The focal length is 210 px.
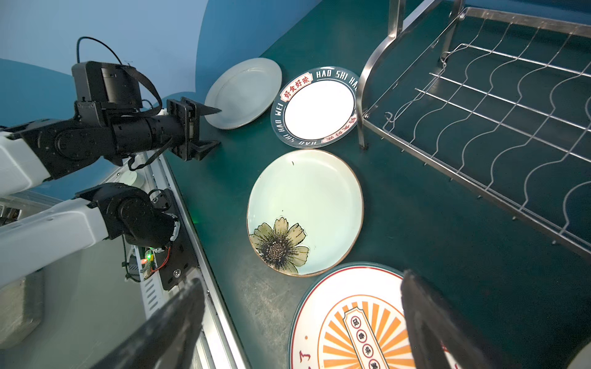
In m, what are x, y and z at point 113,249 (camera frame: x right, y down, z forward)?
(-0.412, 0.162, 0.468)

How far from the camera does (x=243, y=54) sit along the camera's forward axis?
0.61m

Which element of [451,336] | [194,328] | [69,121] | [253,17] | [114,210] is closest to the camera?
[451,336]

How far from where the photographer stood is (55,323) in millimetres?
431

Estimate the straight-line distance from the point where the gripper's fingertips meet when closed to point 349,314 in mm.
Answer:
227

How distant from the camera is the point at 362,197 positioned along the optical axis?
12.58 inches

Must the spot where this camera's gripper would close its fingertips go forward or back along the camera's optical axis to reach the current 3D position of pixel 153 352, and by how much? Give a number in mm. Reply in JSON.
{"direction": "back", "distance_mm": 31}

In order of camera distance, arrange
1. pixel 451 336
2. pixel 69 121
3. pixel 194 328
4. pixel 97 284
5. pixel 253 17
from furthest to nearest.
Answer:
pixel 253 17, pixel 97 284, pixel 69 121, pixel 194 328, pixel 451 336

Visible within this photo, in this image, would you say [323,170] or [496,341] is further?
[323,170]

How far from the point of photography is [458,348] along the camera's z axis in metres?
0.06

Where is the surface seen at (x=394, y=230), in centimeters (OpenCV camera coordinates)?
(14.5, 7.8, 30.3)

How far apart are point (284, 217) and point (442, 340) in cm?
30.2

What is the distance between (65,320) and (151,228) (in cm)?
30.2

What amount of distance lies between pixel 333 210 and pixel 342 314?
0.442 feet

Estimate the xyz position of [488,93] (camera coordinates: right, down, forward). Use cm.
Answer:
(30.5, -11.7, 32.8)

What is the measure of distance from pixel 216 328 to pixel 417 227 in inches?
13.34

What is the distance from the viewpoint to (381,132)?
11.14 inches

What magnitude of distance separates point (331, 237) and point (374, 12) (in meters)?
0.54

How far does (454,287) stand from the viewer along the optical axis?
25.5cm

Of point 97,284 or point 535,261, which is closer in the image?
point 535,261

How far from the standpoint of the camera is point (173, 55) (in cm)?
51.7

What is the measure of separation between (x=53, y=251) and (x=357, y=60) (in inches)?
23.28

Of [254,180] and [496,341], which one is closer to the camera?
[496,341]

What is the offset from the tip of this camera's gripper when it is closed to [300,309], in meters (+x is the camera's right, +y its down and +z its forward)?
(0.006, 0.125, 0.190)

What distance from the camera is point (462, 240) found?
272 mm

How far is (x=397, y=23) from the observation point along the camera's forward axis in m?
0.24

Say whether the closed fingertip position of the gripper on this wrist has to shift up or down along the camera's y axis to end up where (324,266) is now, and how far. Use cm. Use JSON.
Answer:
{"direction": "down", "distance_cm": 7.4}
